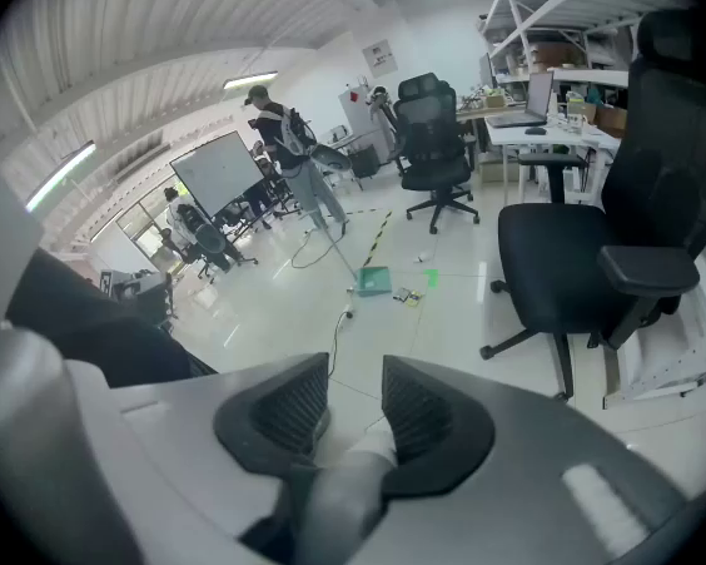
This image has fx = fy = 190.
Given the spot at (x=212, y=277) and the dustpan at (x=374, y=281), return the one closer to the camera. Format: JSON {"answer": "dustpan at (x=374, y=281)"}
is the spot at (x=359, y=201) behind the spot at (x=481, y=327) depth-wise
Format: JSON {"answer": true}
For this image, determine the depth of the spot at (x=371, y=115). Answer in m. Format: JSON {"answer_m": 1.88}
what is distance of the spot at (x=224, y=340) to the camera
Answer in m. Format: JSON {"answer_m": 1.65}
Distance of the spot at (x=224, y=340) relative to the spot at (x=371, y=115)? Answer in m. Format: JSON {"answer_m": 3.11}
